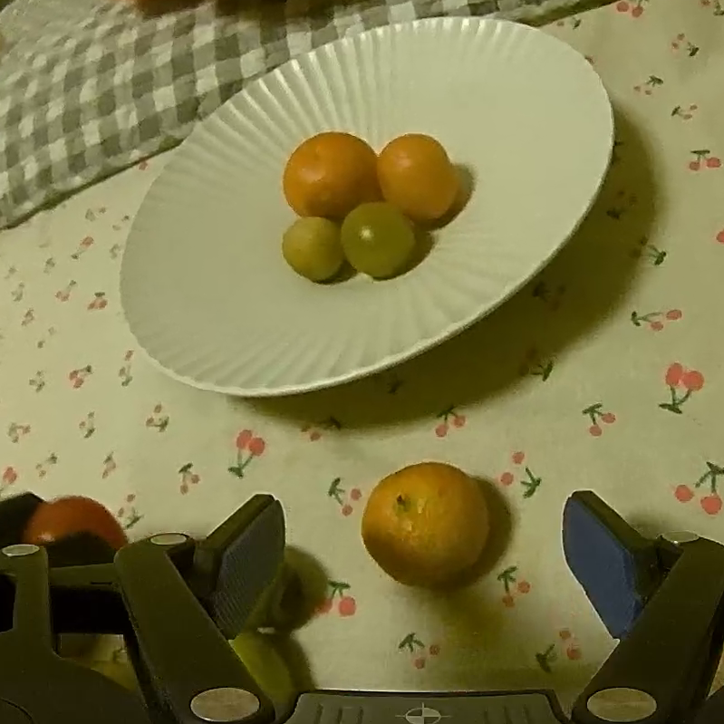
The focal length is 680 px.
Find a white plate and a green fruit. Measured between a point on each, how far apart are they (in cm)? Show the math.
White plate: pixel (215, 304), depth ≈ 26.3 cm
Green fruit: pixel (381, 239), depth ≈ 25.2 cm
Offset in the image plane ≈ 7.2 cm
Depth offset = 26.3 - 25.2 = 1.1 cm
Straight-line distance = √(offset in the image plane² + depth offset²) = √(7.2² + 1.1²) = 7.3 cm
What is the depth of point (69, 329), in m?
0.332
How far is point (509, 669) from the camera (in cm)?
17.1
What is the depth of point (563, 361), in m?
0.222
